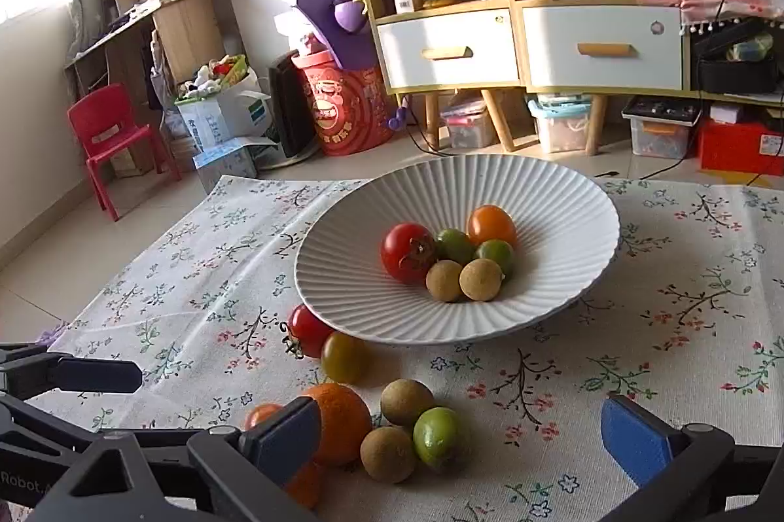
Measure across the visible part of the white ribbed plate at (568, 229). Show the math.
True size ≈ 20.1 cm
Edges: (295, 267), (619, 230)
Size in pixels = sqrt((619 - 295)^2 + (267 - 230)^2) = 326 px
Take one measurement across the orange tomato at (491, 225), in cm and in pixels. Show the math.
True size ≈ 3.1 cm
Edges: (467, 225), (513, 225)
Size in pixels = 513 - 467 = 46 px
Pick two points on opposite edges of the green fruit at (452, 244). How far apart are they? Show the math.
True size ≈ 2.6 cm
Edges: (436, 239), (474, 252)
Size in pixels = sqrt((474 - 436)^2 + (252 - 239)^2) = 40 px
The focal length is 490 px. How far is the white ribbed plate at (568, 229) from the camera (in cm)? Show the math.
Depth = focal length * true size / size in pixels = 490 * 20.1 / 326 = 30.2 cm
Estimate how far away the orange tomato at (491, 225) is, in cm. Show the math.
Depth = focal length * true size / size in pixels = 490 * 3.1 / 46 = 33.0 cm
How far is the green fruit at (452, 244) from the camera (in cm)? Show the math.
Depth = focal length * true size / size in pixels = 490 * 2.6 / 40 = 31.9 cm
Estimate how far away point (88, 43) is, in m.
1.606
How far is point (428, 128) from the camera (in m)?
1.281
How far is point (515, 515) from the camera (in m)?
0.190
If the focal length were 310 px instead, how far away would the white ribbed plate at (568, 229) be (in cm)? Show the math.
Depth = focal length * true size / size in pixels = 310 * 20.1 / 326 = 19.1 cm
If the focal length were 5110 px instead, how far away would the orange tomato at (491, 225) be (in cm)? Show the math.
Depth = focal length * true size / size in pixels = 5110 * 3.1 / 46 = 344.4 cm
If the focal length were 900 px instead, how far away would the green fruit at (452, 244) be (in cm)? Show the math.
Depth = focal length * true size / size in pixels = 900 * 2.6 / 40 = 58.5 cm
